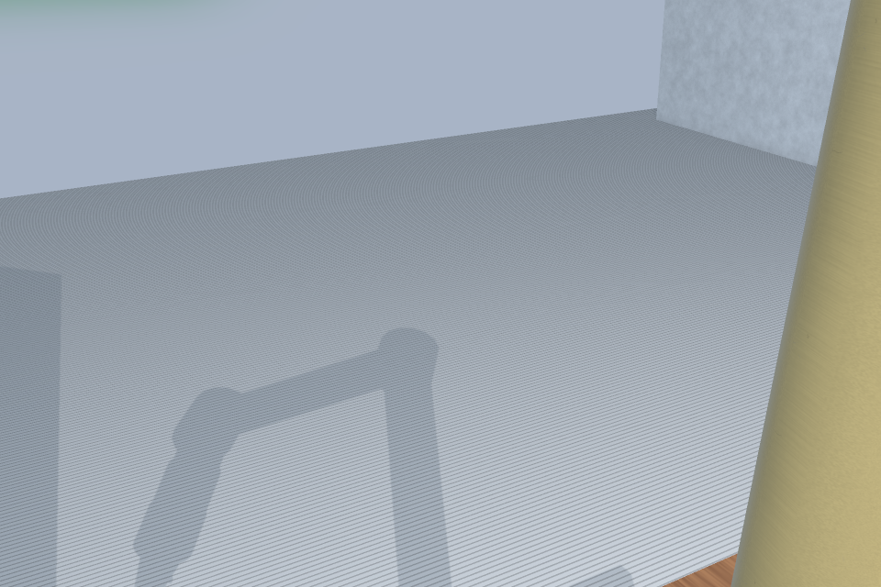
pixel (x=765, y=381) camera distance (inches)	92.6
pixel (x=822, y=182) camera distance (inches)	7.7
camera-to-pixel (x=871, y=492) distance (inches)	7.7
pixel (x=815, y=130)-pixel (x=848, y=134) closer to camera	pixel (x=848, y=134)
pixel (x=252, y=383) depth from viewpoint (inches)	93.5
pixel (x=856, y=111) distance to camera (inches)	7.2
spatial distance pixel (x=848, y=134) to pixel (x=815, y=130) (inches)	175.3
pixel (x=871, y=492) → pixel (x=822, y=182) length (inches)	2.6
